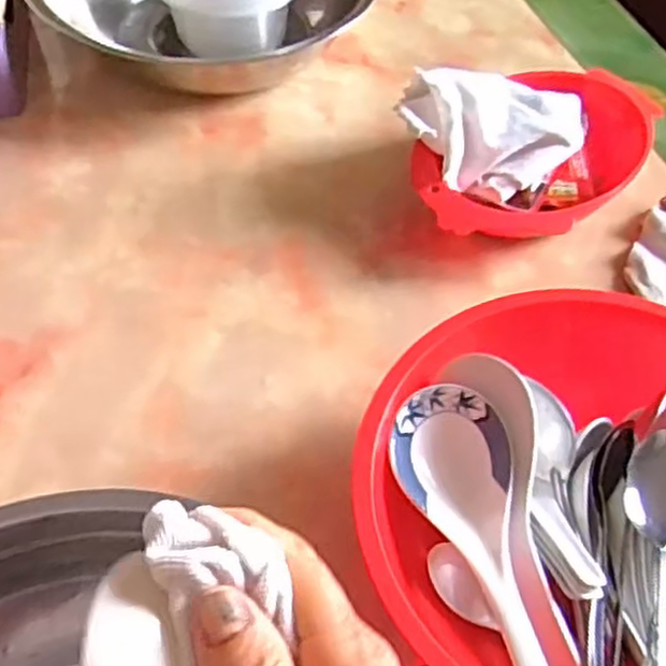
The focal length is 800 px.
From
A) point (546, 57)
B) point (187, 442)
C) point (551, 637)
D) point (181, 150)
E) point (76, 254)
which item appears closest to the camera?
point (551, 637)

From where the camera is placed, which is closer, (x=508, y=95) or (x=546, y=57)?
(x=508, y=95)

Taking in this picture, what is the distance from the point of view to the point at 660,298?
0.533m

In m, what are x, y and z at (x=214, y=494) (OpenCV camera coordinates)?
(-0.067, 0.093, 0.458)

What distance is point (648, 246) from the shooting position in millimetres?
575

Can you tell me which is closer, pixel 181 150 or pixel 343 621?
pixel 343 621

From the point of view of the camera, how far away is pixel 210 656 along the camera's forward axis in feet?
0.725

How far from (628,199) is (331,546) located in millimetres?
366

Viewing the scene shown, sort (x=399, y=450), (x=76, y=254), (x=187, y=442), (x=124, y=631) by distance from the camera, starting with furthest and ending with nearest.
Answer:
(x=76, y=254), (x=187, y=442), (x=399, y=450), (x=124, y=631)

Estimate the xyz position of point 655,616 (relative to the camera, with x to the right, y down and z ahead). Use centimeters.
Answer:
(15.0, 13.2, 35.1)

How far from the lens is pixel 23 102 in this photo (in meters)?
0.668

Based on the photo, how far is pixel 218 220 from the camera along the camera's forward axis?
0.589 m

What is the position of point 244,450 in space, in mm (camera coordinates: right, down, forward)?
(-52, 71, 475)

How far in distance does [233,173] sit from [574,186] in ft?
0.830

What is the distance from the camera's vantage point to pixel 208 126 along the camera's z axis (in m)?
0.652

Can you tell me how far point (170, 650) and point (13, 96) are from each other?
51.8cm

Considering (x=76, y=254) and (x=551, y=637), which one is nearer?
(x=551, y=637)

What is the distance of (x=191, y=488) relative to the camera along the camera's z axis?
1.508 feet

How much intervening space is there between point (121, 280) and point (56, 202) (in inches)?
3.60

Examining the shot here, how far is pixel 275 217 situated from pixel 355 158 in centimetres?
8.9

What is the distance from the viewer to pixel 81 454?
1.558 ft

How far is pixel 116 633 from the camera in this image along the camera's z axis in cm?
22.3

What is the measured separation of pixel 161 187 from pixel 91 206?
0.167ft
